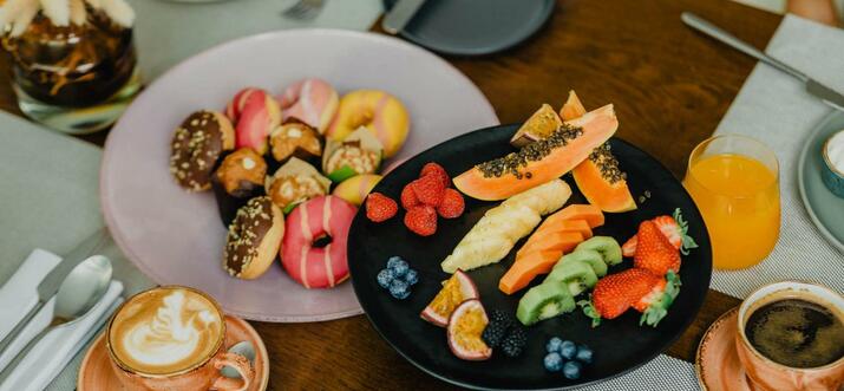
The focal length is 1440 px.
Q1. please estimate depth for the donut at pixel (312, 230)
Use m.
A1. About 1.123 m

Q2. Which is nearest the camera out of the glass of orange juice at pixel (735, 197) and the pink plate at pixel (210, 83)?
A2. The glass of orange juice

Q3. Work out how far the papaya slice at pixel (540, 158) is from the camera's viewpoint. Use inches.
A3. About 43.6 in

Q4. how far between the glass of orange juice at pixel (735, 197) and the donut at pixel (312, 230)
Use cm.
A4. About 32.6 cm

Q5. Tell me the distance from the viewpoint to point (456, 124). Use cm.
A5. About 123.5 cm

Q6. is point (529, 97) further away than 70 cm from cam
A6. Yes

